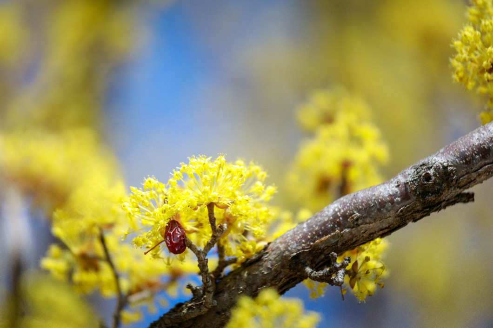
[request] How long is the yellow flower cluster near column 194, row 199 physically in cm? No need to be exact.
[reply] 5
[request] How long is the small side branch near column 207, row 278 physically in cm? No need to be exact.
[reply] 4
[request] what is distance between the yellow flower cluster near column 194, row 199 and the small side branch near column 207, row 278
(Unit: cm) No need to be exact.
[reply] 3
